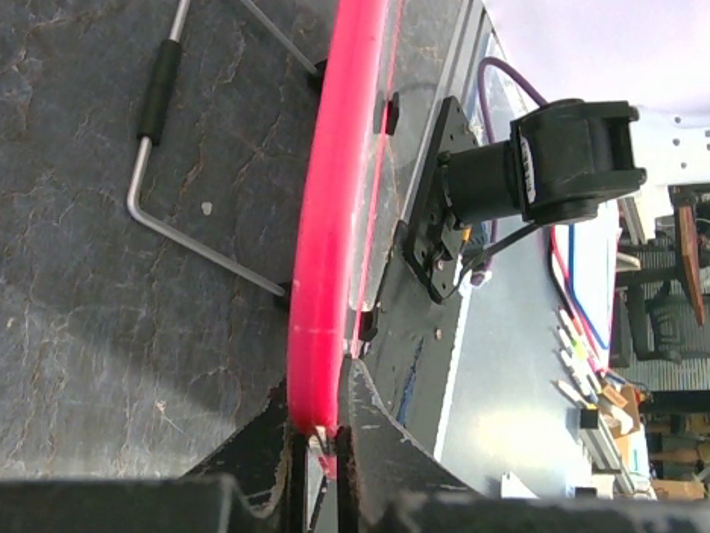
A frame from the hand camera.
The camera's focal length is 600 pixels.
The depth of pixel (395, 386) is 16.5 inches.
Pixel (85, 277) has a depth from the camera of 9.1 inches.
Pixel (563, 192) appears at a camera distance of 17.1 inches.
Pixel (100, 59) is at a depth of 9.9 inches.
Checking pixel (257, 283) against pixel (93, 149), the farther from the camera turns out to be pixel (257, 283).
